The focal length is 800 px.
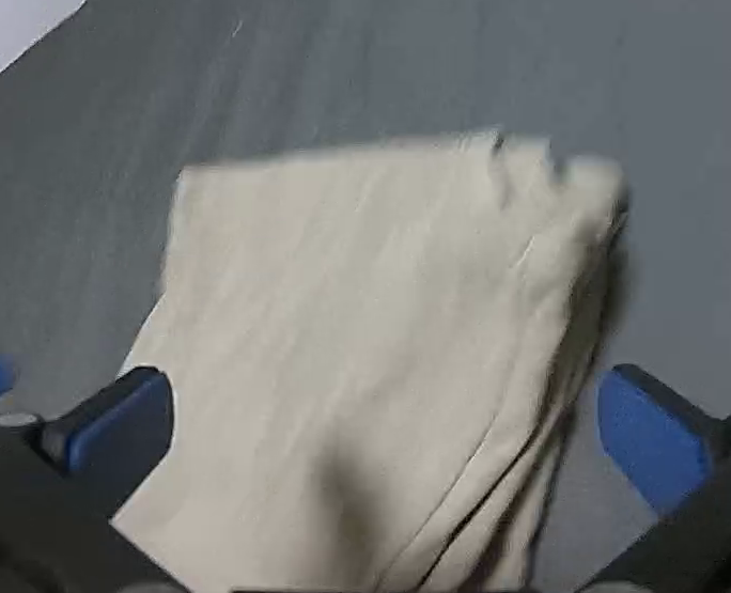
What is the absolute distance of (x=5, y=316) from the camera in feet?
1.543

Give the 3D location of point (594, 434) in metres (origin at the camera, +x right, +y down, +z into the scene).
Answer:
(0.050, 0.031, 0.169)

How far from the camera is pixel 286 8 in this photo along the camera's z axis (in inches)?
14.07

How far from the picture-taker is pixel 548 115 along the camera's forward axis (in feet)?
0.699

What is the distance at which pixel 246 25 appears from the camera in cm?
38.4

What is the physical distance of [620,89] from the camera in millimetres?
198

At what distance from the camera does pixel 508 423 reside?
17.1 cm

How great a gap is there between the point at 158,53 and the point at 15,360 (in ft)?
0.667

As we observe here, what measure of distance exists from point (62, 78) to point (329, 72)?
1.266 ft

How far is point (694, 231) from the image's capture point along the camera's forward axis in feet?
0.548

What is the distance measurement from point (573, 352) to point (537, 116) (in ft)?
0.252

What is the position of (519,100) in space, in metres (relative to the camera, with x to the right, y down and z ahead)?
(0.045, -0.056, 0.223)

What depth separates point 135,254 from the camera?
0.363m

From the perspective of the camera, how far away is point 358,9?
31.0 cm

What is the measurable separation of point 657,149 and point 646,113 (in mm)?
12

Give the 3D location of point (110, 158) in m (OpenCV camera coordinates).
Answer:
(-0.149, -0.077, 0.440)

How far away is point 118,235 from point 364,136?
174mm
